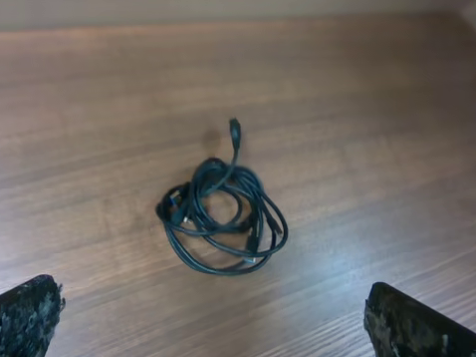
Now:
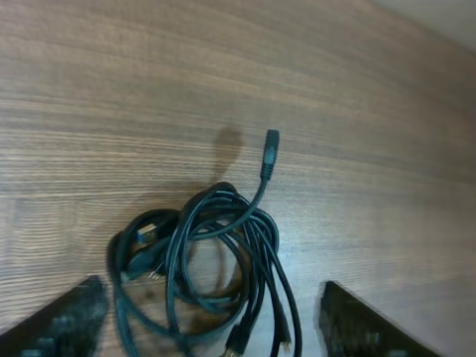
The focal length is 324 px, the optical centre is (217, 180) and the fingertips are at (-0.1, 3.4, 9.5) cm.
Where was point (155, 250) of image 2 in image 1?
[184, 207]
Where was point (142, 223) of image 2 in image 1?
[171, 192]
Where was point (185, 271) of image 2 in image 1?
[206, 214]
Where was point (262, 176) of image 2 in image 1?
[234, 147]
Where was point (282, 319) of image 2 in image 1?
[278, 226]
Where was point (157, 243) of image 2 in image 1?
[183, 202]
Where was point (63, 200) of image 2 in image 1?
[126, 195]
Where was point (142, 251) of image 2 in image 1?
[176, 209]
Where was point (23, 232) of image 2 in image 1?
[111, 215]
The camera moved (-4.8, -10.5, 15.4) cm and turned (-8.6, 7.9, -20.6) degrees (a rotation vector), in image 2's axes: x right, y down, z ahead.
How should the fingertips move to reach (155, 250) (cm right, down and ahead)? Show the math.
Match in image 1: (184, 207)
Lens distortion: small
Without the rotation = (184, 207) rotated by (8.6, -7.9, 20.6) degrees = (140, 137)
Disparity in y = 137 − 250 = -113 px
Pixels from centre = 137 − 180 = -43 px
Depth = (focal length × move down − pixels from centre × move ahead) / disparity = (324 × (-10.5) − (-43) × 15.4) / (-113) = (-3402 − (-662.2)) / (-113) = -2739.8 / (-113) = 24.2 cm
Right of the camera = (x − centre x) × depth / focal length = (155 − 217) × 24.2 / 324 = -4.6 cm
Down from the camera = (y − centre y) × depth / focal length = (250 − 180) × 24.2 / 324 = 5.2 cm
From the fingertips = (right, down, depth) − fingertips = (-4.6, 5.2, 24.2) − (-0.1, 3.4, 9.5) = (-4.5, 1.8, 14.7) cm
Is that point where the fingertips would close? no
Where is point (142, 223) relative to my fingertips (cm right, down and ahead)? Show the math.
Match in image 1: (171, 192)
Lens distortion: small
Without the rotation = (171, 192) rotated by (8.6, -7.9, 20.6) degrees = (132, 118)
Disparity in y = 118 − 223 = -105 px
Pixels from centre = 118 − 180 = -62 px
Depth = (focal length × move down − pixels from centre × move ahead) / disparity = (324 × (-10.5) − (-62) × 15.4) / (-105) = (-3402 − (-954.8)) / (-105) = -2447.2 / (-105) = 23.3 cm
Right of the camera = (x − centre x) × depth / focal length = (142 − 217) × 23.3 / 324 = -5.4 cm
Down from the camera = (y − centre y) × depth / focal length = (223 − 180) × 23.3 / 324 = 3.1 cm
From the fingertips = (right, down, depth) − fingertips = (-5.4, 3.1, 23.3) − (-0.1, 3.4, 9.5) = (-5.3, -0.3, 13.8) cm
Is that point where the fingertips would close? no
